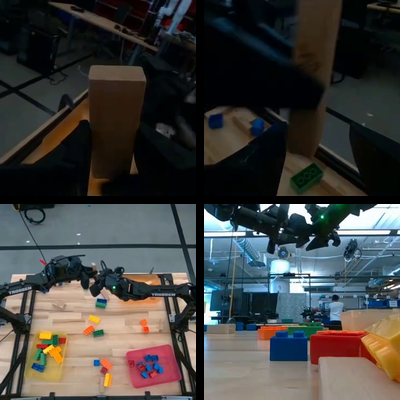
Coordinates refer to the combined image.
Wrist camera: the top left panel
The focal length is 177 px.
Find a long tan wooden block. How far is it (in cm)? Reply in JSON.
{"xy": [116, 115], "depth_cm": 8.5}
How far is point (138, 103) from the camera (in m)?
0.081
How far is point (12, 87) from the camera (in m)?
1.912
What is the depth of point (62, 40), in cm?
352.0
